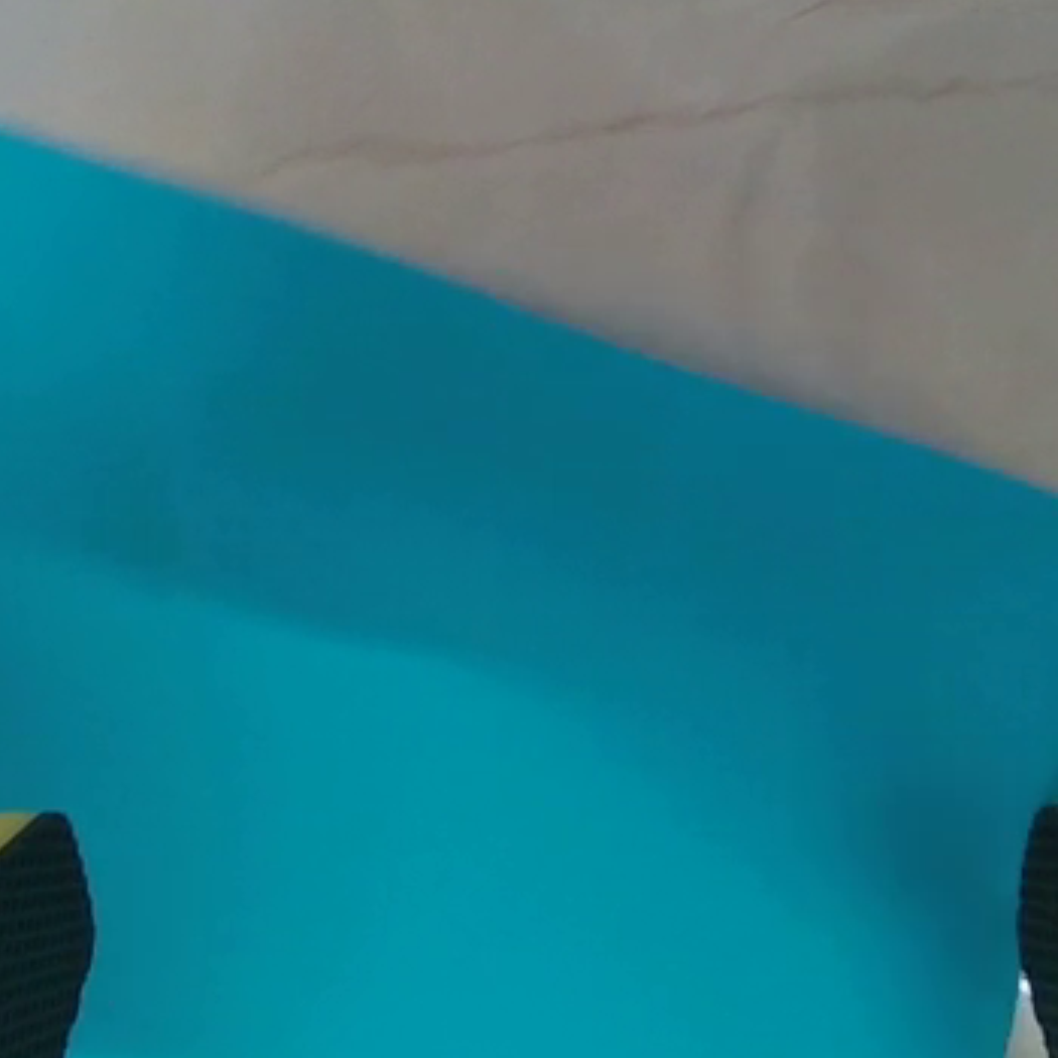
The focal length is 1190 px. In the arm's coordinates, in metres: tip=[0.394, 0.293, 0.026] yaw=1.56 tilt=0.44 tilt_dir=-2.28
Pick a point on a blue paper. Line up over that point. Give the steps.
Blue paper: pixel (548, 723)
Going straight down, the gripper lands at: (599, 793)
Gap right in the image: about -0.004 m
Gap up in the image: about 0.006 m
Image right, in the arm's axes = (cos(yaw), sin(yaw)) = (cos(1.56), sin(1.56)) = (0.011, 1.000)
Image up, in the arm's axes = (-sin(yaw), cos(yaw)) = (-1.000, 0.011)
Move = gap right * image right + gap up * image up = -0.004 * (0.011, 1.000) + 0.006 * (-1.000, 0.011) = (-0.006, -0.004) m
New position = tip + move = (0.394, 0.293) + (-0.006, -0.004) = (0.388, 0.289) m
Length of the move = sqrt((-0.006)^2 + (-0.004)^2) = 0.007 m
Lined up before moving (within 0.02 m)? 0.007 < 0.02, so yes
